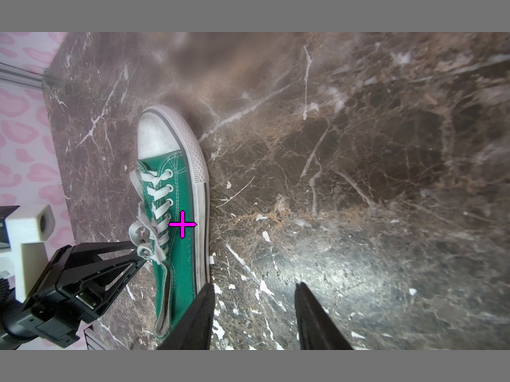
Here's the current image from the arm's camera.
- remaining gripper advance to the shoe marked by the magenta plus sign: 11.2 cm.
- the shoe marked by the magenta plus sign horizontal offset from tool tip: 8.3 cm left.
